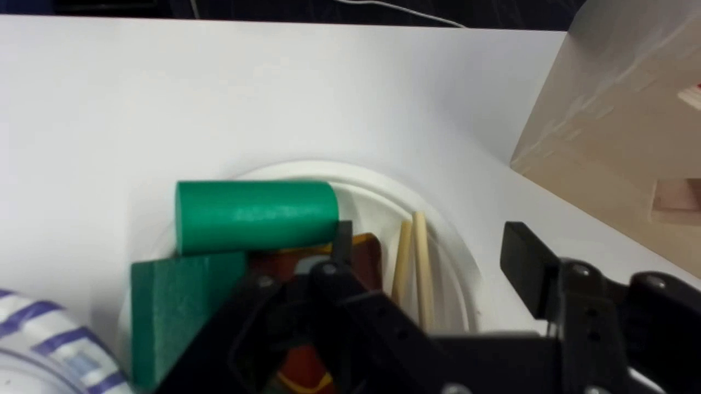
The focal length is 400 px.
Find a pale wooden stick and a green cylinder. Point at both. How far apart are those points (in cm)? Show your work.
Pale wooden stick: at (405, 233), depth: about 18.9 cm
Green cylinder: at (237, 215), depth: about 14.9 cm
Difference in the image plane: about 6.8 cm
Depth difference = 18.9 - 14.9 = 4.0 cm
Total distance = sqrt(difference in the image plane^2 + depth difference^2) = sqrt(6.8^2 + 4.0^2) = 7.9 cm
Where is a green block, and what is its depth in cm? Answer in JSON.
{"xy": [183, 285], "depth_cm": 13.6}
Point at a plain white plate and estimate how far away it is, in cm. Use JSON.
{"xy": [378, 203], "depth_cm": 19.8}
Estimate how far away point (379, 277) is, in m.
0.186
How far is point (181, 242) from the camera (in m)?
0.144
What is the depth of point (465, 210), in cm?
21.4
